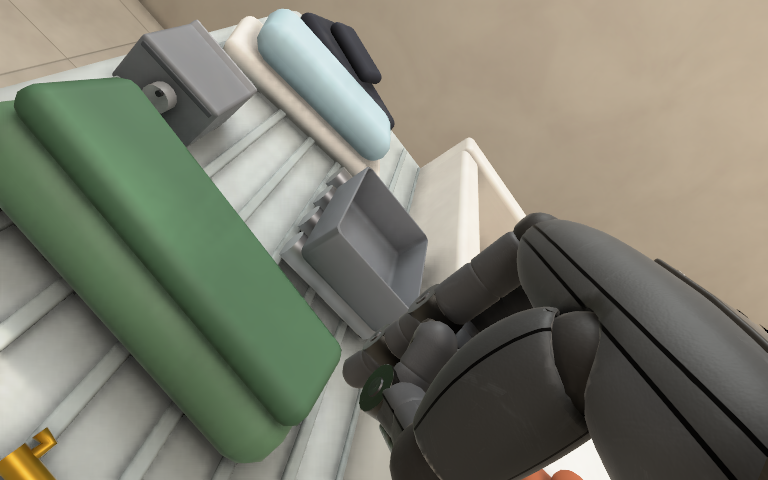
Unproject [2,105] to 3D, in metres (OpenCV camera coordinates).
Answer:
(-0.235, -0.083, 0.271)

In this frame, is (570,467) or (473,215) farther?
(570,467)

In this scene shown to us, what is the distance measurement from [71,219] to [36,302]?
55 mm

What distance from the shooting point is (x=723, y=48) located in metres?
1.534

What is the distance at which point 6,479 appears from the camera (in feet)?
0.730

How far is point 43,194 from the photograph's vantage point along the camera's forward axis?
267 millimetres

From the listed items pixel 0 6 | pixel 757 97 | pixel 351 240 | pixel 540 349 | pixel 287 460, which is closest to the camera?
pixel 540 349

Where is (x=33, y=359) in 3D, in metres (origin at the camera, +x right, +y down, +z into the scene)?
(-0.209, 0.071, 0.263)

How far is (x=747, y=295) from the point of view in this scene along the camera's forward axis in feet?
6.624

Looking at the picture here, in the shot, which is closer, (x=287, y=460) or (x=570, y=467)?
(x=287, y=460)

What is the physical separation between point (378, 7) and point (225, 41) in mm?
1233

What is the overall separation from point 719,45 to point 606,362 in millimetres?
1976

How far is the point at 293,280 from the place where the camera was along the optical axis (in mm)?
483

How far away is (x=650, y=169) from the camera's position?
179.3 centimetres

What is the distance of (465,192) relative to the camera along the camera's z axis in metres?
0.729

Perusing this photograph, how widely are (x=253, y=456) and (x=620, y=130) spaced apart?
1849 mm

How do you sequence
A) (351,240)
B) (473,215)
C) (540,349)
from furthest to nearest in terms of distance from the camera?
(473,215)
(351,240)
(540,349)

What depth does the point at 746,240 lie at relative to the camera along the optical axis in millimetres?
1883

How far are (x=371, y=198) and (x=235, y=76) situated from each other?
0.699ft

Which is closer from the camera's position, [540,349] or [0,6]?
[540,349]

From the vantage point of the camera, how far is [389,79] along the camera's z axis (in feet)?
5.832

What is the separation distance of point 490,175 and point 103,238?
75.6 cm

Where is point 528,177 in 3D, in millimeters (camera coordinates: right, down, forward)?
(622, -269, 1897)
